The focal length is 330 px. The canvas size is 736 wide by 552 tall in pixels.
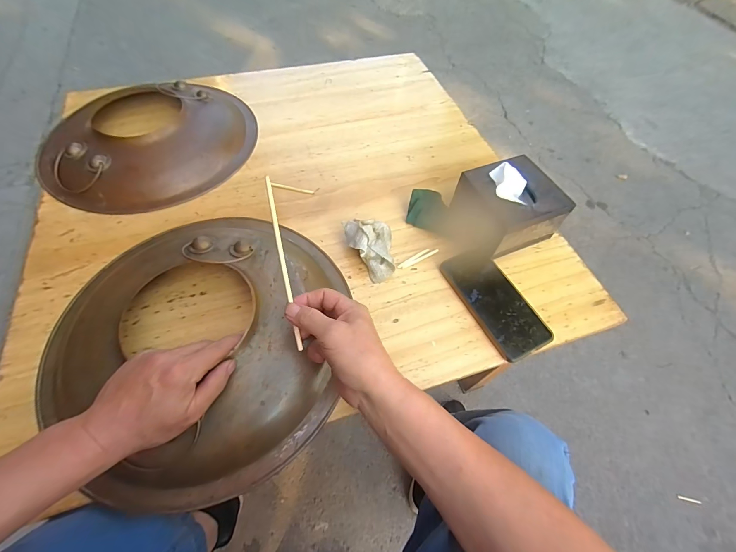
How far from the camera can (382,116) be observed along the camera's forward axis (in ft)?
2.206

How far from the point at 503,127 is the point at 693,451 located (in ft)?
4.316

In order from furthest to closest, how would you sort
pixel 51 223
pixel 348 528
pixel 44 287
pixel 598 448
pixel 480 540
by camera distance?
1. pixel 598 448
2. pixel 348 528
3. pixel 51 223
4. pixel 44 287
5. pixel 480 540

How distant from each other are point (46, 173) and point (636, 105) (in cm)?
233.3

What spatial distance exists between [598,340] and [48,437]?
114.7 cm

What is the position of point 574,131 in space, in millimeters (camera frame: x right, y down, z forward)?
(944, -659, 1504)

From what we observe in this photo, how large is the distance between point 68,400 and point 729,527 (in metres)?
1.267

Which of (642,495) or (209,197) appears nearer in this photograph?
(209,197)

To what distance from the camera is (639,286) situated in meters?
1.071

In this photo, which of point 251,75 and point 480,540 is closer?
point 480,540

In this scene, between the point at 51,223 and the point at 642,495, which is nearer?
the point at 51,223

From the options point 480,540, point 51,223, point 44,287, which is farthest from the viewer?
point 51,223

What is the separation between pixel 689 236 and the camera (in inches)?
46.72

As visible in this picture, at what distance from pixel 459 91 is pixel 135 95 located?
143.8 cm

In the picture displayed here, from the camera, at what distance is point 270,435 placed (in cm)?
34.8

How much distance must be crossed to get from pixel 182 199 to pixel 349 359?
0.419 meters

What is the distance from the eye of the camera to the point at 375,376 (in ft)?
0.955

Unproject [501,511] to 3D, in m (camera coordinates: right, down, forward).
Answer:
(0.108, 0.190, 0.265)

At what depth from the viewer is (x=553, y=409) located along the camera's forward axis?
2.817ft

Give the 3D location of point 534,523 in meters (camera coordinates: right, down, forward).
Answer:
(0.131, 0.195, 0.258)

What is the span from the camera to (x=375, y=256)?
46.6cm

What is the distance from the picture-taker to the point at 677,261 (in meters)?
1.125

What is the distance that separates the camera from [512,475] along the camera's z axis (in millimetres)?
279
